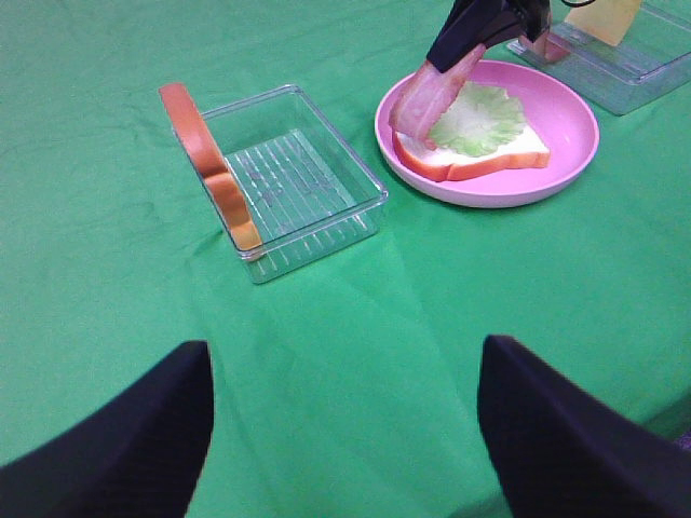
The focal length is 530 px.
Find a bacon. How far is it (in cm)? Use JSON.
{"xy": [430, 91], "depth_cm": 46.1}
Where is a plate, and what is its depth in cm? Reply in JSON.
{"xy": [557, 113], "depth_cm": 54.6}
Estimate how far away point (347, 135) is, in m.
0.566
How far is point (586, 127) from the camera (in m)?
0.515
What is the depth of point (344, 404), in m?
0.371
